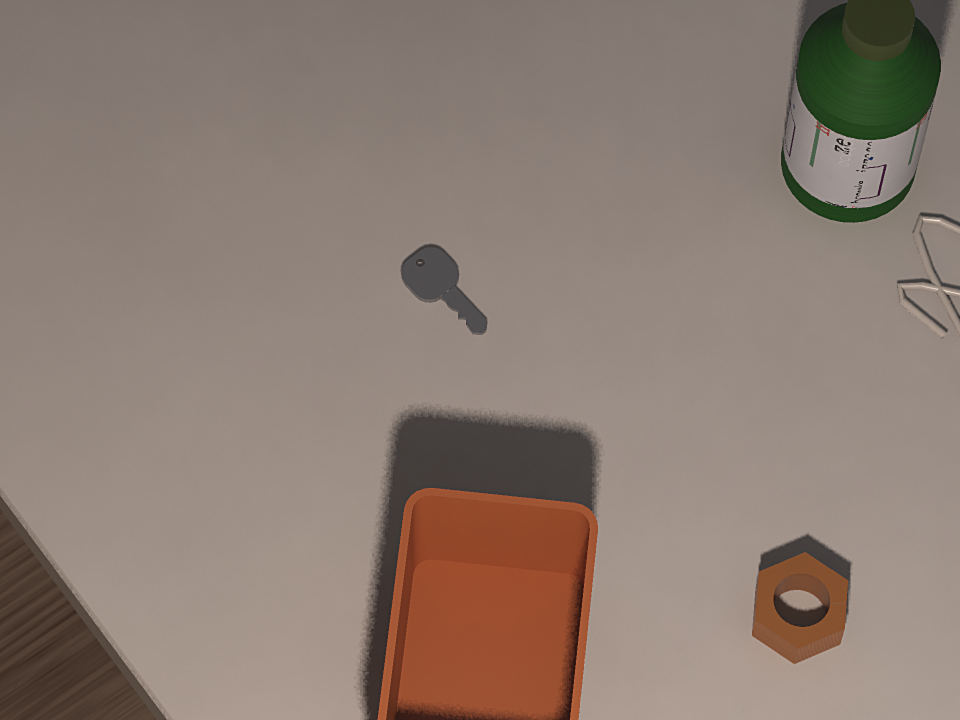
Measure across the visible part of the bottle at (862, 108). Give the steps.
Real size ≈ 6.1 cm
Opposite edges: (791, 94), (928, 121)
Apparent size = √((928 − 791)² + (121 − 94)²) = 140 px
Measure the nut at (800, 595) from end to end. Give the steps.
Real size ≈ 4.8 cm
Opposite edges: (795, 663), (804, 552)
Apparent size = √((804 − 795)² + (663 − 552)²) = 111 px
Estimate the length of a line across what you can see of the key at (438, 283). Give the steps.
Real size ≈ 4.9 cm
Opposite edges: (412, 257), (486, 331)
Apparent size = √((486 − 412)² + (331 − 257)²) = 105 px
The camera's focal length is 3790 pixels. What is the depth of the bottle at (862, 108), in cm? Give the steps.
Distance = focal length × real size / apparent size = 3790 × 6.1 / 140 = 165.1 cm
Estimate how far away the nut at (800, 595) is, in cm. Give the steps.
Distance = focal length × real size / apparent size = 3790 × 4.8 / 111 = 163.9 cm
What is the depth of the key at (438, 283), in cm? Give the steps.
Distance = focal length × real size / apparent size = 3790 × 4.9 / 105 = 176.9 cm
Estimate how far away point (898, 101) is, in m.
1.633
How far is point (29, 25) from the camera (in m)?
1.762
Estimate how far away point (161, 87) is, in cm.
175.0
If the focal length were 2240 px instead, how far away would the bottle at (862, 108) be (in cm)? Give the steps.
Distance = focal length × real size / apparent size = 2240 × 6.1 / 140 = 97.6 cm
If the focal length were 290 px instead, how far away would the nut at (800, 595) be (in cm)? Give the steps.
Distance = focal length × real size / apparent size = 290 × 4.8 / 111 = 12.5 cm
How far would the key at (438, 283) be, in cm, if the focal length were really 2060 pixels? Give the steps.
Distance = focal length × real size / apparent size = 2060 × 4.9 / 105 = 96.1 cm
